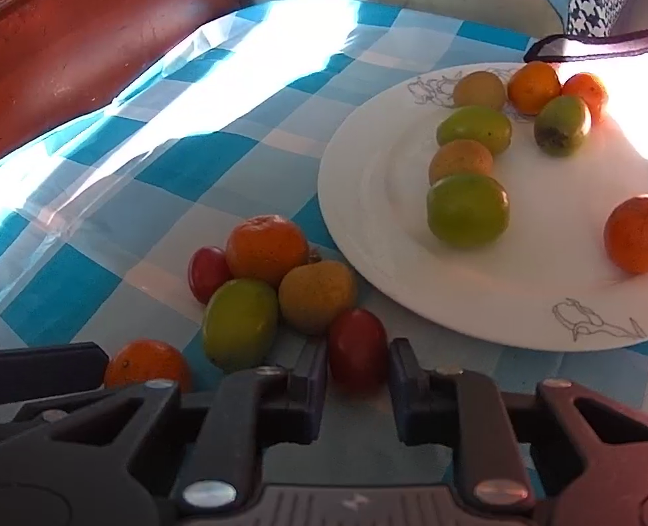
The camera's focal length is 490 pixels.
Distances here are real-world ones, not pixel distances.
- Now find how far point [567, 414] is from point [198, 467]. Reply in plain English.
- About 5.9 centimetres, straight-line.
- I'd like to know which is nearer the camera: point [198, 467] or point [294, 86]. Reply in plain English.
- Point [198, 467] is closest.
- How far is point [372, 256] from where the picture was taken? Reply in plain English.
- Roughly 18.9 centimetres.
